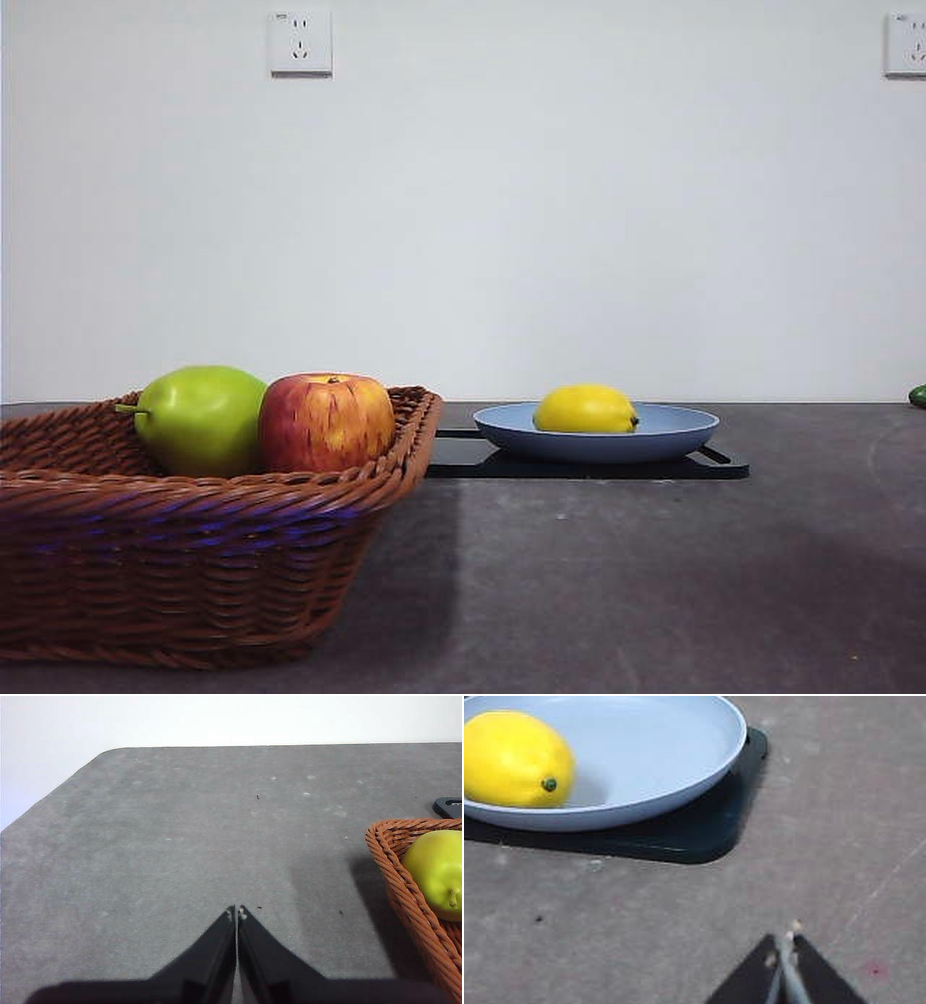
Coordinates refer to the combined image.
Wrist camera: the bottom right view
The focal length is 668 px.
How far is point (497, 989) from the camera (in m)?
0.28
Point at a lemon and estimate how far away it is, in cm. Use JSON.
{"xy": [513, 760], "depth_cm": 34.1}
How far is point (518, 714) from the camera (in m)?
0.36
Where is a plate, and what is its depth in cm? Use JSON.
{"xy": [653, 735], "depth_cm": 45.9}
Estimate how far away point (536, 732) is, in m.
0.35
